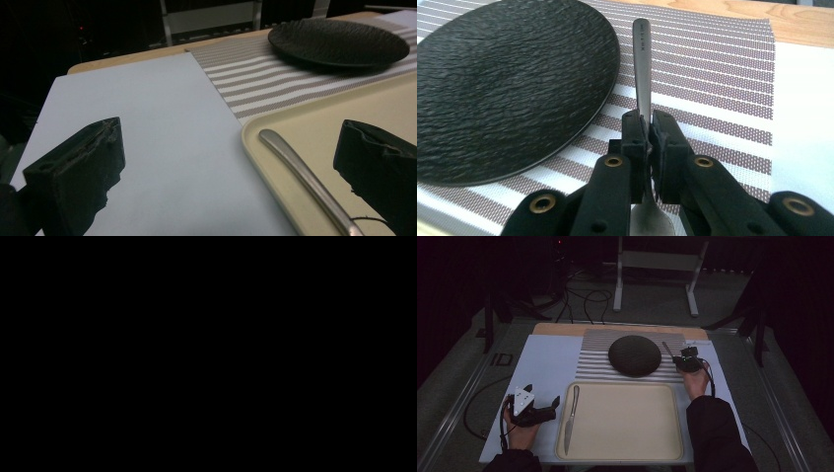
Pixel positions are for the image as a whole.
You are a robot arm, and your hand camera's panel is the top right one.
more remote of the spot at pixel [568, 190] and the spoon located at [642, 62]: The spot at pixel [568, 190].
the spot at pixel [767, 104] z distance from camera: 17 centimetres.
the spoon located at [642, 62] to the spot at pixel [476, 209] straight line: 15 centimetres.
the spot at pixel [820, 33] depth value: 23 centimetres.
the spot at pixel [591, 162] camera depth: 16 centimetres.
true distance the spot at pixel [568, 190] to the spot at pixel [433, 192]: 10 centimetres.
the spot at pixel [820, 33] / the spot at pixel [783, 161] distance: 18 centimetres.
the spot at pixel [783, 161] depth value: 15 centimetres.
